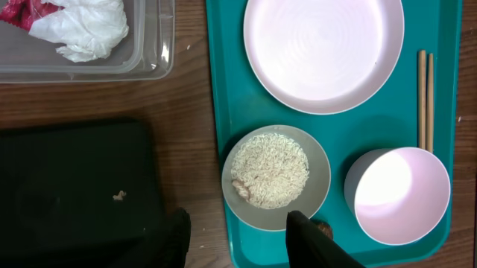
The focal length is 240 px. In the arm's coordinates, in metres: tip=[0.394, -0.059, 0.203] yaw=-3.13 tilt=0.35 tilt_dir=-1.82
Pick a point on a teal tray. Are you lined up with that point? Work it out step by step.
Teal tray: pixel (378, 126)
Where the gripper would land: (223, 143)
Gap right in the picture ≈ 0.201 m
Gap up in the picture ≈ 0.021 m
Picture right, in the arm's axes = (cos(yaw), sin(yaw)) = (cos(-3.13), sin(-3.13)) = (-1.000, -0.012)
Picture up, in the arm's axes = (-sin(yaw), cos(yaw)) = (0.012, -1.000)
Move = gap right × picture right + gap up × picture up = 0.201 × (-1.000, -0.012) + 0.021 × (0.012, -1.000) = (-0.201, -0.023) m
Goal = tip + move = (0.394, -0.059) + (-0.201, -0.023) = (0.193, -0.082) m
Distance to move = √((-0.201)² + (-0.023)²) = 0.202 m
Lined up (within 0.02 m)? 0.202 ≥ 0.02, so no
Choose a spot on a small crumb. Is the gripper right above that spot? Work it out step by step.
Small crumb: pixel (118, 197)
Where the gripper would land: (223, 143)
Gap right in the picture ≈ -0.128 m
Gap up in the picture ≈ -0.068 m
Picture right, in the arm's axes = (cos(yaw), sin(yaw)) = (cos(-3.13), sin(-3.13)) = (-1.000, -0.012)
Picture up, in the arm's axes = (-sin(yaw), cos(yaw)) = (0.012, -1.000)
Move = gap right × picture right + gap up × picture up = -0.128 × (-1.000, -0.012) + (-0.068) × (0.012, -1.000) = (0.127, 0.070) m
Goal = tip + move = (0.394, -0.059) + (0.127, 0.070) = (0.521, 0.011) m
Distance to move = √(0.127² + 0.070²) = 0.145 m
Lined up (within 0.02 m)? 0.145 ≥ 0.02, so no
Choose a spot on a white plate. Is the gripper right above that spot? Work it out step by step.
White plate: pixel (323, 44)
Where the gripper would land: (223, 143)
Gap right in the picture ≈ 0.120 m
Gap up in the picture ≈ 0.120 m
Picture right, in the arm's axes = (cos(yaw), sin(yaw)) = (cos(-3.13), sin(-3.13)) = (-1.000, -0.012)
Picture up, in the arm's axes = (-sin(yaw), cos(yaw)) = (0.012, -1.000)
Move = gap right × picture right + gap up × picture up = 0.120 × (-1.000, -0.012) + 0.120 × (0.012, -1.000) = (-0.119, -0.121) m
Goal = tip + move = (0.394, -0.059) + (-0.119, -0.121) = (0.275, -0.180) m
Distance to move = √((-0.119)² + (-0.121)²) = 0.170 m
Lined up (within 0.02 m)? 0.170 ≥ 0.02, so no
